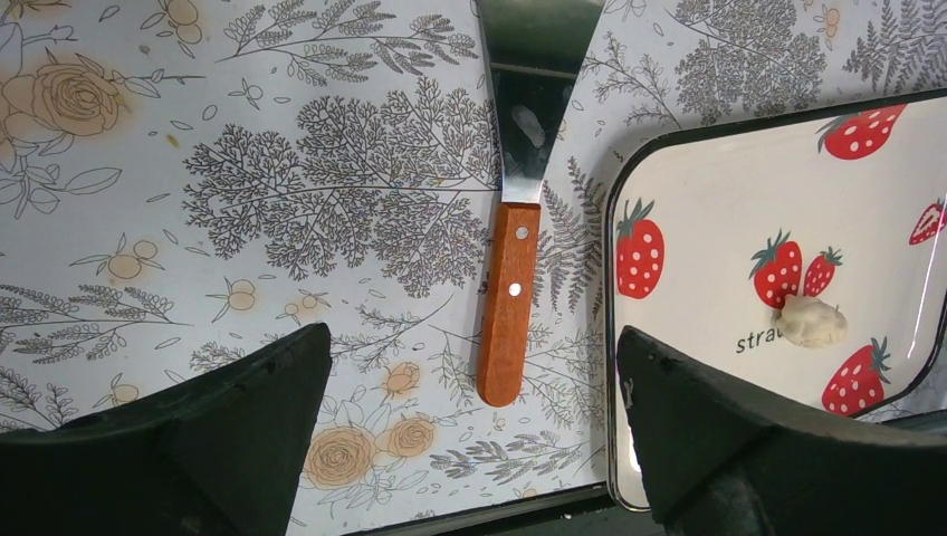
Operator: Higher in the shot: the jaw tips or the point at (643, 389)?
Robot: The jaw tips are higher in the shot.
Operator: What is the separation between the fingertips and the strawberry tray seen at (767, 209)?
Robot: Straight-line range from the fingertips to the strawberry tray: 10.7 in.
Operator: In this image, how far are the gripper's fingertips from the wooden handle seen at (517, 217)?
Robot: Distance from the claw tips to the wooden handle is estimated at 4.3 in.
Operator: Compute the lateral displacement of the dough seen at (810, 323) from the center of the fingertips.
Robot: The side offset from the fingertips to the dough seen at (810, 323) works out to 9.4 in right.
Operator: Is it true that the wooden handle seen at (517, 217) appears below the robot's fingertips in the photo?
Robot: No.
